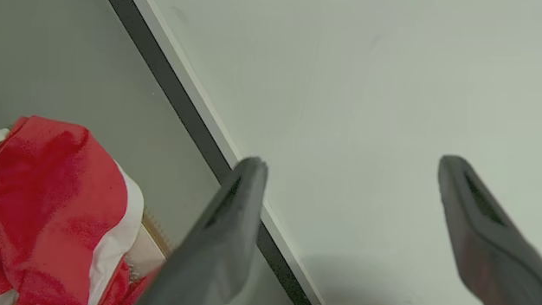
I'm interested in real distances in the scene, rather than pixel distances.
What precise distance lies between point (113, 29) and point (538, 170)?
2.320 ft

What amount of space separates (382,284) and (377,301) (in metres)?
0.057

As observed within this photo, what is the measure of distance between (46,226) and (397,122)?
481 mm

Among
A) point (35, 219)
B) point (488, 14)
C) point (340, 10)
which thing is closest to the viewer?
point (35, 219)

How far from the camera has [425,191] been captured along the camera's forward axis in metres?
0.705

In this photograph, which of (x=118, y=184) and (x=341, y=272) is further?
(x=341, y=272)

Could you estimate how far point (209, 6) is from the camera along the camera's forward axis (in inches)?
25.60

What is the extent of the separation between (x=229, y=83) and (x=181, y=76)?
80 mm

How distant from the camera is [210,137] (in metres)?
0.781

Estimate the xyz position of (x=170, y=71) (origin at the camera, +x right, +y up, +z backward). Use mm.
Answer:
(-164, 136, -735)

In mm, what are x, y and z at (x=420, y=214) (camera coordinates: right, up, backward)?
(268, -112, -736)

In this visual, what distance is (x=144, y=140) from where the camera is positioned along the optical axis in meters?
0.714

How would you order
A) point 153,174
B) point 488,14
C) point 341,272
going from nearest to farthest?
point 488,14 → point 153,174 → point 341,272

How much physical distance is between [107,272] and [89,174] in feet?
0.402

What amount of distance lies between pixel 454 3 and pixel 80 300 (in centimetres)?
54.9

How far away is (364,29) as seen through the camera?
589 millimetres

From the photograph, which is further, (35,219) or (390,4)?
(390,4)

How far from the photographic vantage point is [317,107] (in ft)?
2.250

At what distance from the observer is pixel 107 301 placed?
46.9 centimetres

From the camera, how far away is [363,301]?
0.909 m

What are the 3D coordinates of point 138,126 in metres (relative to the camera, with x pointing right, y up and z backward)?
(-0.205, 0.041, -0.706)

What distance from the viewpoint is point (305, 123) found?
0.711 metres

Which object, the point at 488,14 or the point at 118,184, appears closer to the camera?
the point at 118,184
